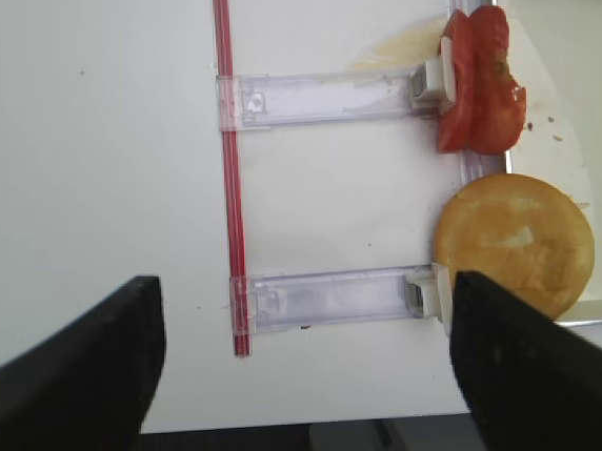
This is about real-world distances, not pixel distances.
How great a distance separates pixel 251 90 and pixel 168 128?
63 mm

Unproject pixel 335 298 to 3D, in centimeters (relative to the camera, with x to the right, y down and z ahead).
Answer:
(2.4, 5.0, 36.0)

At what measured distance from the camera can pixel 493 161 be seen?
13.94 inches

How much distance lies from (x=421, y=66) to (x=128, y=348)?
27.6cm

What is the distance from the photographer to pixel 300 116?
0.36m

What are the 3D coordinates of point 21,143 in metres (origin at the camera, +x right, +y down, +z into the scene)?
(-0.194, -0.057, 0.359)

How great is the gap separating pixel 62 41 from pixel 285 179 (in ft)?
0.60

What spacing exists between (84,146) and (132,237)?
0.233 ft

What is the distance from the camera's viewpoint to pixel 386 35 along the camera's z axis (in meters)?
0.35

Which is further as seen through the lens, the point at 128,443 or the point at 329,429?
the point at 329,429

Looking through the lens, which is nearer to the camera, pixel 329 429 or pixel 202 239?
pixel 202 239

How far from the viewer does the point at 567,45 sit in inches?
13.87

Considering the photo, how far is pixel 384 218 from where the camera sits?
1.178ft

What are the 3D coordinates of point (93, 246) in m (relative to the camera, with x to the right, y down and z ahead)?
(-0.144, 0.014, 0.361)

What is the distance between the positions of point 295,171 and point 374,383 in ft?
0.51

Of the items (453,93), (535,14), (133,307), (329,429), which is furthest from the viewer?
(329,429)

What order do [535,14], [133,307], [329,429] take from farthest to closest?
[329,429], [535,14], [133,307]

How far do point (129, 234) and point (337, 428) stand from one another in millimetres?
221

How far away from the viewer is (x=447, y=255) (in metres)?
0.34

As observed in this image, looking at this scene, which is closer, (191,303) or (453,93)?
(453,93)

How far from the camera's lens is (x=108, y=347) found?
9.2 cm

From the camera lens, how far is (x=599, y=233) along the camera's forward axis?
356 mm

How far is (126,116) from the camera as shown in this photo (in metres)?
0.36
